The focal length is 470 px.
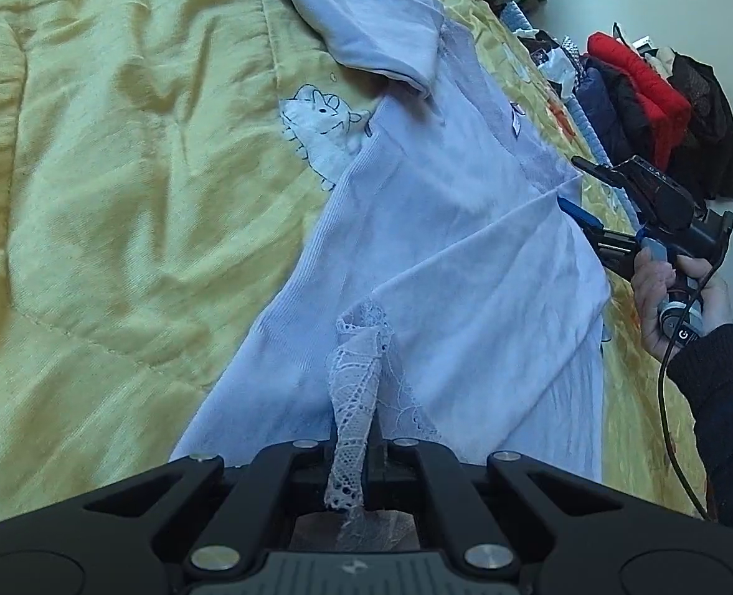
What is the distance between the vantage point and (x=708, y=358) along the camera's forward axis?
0.32 metres

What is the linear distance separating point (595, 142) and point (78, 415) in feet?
3.47

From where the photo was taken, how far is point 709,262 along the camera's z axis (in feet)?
1.21

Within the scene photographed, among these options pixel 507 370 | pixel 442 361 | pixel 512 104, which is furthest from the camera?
pixel 512 104

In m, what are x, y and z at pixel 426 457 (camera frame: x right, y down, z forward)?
(0.013, 0.034, 0.096)

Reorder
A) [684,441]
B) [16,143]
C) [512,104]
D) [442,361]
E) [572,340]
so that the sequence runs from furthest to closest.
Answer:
1. [684,441]
2. [512,104]
3. [572,340]
4. [442,361]
5. [16,143]

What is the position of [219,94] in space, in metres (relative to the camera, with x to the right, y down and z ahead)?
(-0.057, -0.080, 0.166)

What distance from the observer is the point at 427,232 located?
0.746 feet

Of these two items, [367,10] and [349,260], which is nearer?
[349,260]

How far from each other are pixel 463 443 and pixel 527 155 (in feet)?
1.07

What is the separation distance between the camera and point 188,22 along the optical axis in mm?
162

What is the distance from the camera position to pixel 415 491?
93 millimetres

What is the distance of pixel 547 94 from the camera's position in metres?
0.68

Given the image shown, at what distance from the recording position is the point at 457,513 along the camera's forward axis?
0.07 metres

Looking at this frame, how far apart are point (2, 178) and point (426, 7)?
1.120 ft

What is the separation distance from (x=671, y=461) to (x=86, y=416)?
2.293ft

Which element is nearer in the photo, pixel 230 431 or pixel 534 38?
pixel 230 431

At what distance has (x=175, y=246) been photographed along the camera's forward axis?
0.436 ft

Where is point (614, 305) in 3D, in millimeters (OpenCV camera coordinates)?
(294, 8, 497)

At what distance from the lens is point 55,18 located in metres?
0.12

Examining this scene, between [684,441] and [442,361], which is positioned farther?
[684,441]

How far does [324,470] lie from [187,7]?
0.613ft

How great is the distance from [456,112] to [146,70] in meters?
0.25
